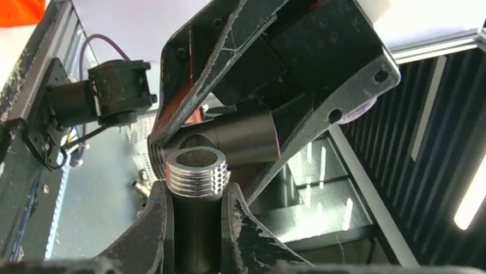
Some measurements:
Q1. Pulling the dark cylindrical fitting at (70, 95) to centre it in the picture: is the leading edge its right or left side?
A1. Right

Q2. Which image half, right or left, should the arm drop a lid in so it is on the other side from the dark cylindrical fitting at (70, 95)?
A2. Right

